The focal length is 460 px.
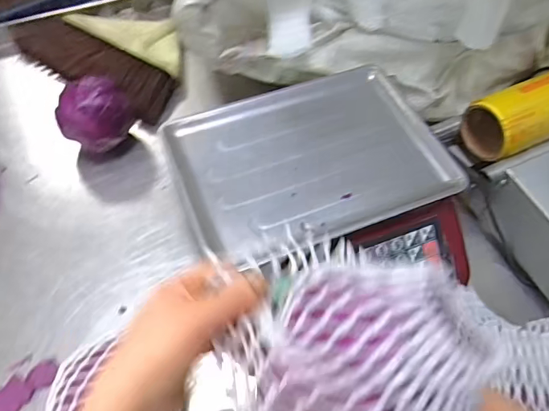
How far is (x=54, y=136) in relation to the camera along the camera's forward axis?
73.2cm

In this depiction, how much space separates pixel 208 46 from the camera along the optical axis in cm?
66.1

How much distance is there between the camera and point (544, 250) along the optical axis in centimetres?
57.6

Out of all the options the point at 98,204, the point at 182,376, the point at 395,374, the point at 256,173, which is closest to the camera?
the point at 395,374

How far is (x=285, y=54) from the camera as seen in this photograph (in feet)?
2.236

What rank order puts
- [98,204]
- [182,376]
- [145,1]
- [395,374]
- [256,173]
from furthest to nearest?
[145,1]
[98,204]
[256,173]
[182,376]
[395,374]

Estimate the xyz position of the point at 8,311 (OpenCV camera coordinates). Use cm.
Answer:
(-33.8, 13.5, 58.1)

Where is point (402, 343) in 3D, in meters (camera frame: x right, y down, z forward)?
(0.061, 0.066, 0.220)

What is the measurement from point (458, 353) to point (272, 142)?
1.411 feet

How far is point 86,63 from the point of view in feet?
2.610

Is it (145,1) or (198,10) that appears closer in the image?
(198,10)

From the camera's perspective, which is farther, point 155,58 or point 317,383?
point 155,58

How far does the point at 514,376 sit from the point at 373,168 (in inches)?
11.31

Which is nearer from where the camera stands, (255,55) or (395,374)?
(395,374)

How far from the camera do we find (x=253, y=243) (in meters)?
0.525

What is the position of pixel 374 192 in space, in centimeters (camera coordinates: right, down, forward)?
(12.1, -1.6, 55.8)

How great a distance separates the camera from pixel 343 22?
74.9cm

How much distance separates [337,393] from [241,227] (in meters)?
0.331

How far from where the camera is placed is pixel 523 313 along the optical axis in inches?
24.91

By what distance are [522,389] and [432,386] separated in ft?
0.706

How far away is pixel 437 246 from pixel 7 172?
63.6cm

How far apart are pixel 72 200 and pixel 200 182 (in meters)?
0.239

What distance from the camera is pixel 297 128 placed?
61.6 cm
